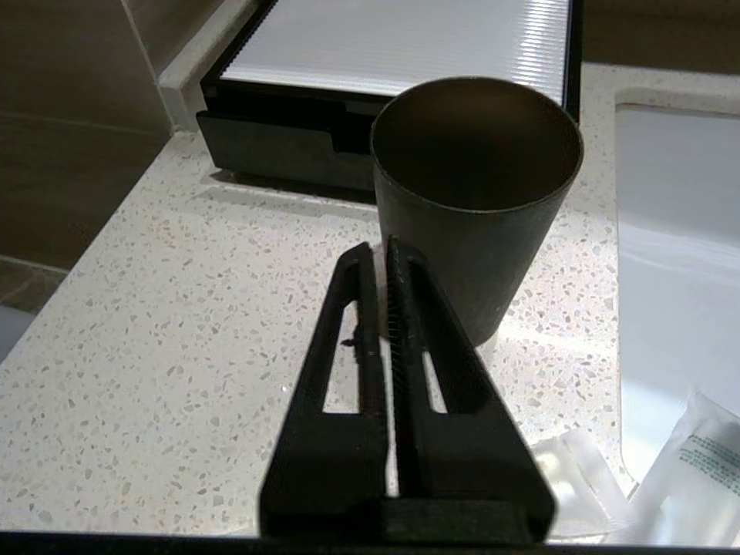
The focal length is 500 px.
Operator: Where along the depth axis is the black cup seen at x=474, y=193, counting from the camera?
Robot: It's roughly 24.1cm from the lens.
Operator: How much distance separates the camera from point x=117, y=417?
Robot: I'd estimate 24.5cm.
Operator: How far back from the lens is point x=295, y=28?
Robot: 33.0cm from the camera.
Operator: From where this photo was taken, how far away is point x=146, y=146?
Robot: 40.2cm or so.
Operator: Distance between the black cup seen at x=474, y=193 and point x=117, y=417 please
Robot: Approximately 20.7cm.
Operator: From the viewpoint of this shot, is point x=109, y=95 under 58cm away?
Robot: yes
